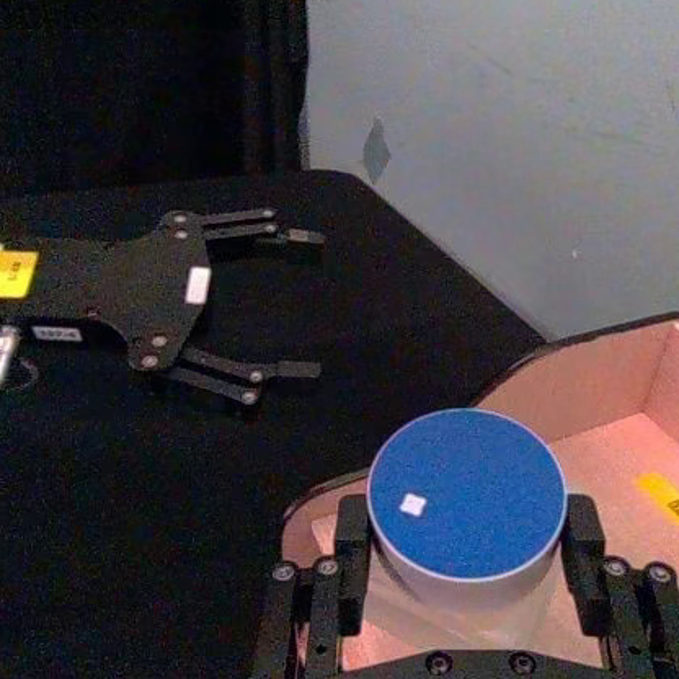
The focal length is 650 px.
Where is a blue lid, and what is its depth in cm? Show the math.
Location: (467, 500)
Endpoints: (368, 494), (565, 494)
Size in pixels = 565 - 368 = 197 px
Physical size ≈ 4.6 cm
Distance from the camera = focal length · physical size / size in pixels = 650 · 4.6 / 197 = 15.2 cm
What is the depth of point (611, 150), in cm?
42.8
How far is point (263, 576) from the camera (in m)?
0.315
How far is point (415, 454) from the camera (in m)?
0.157
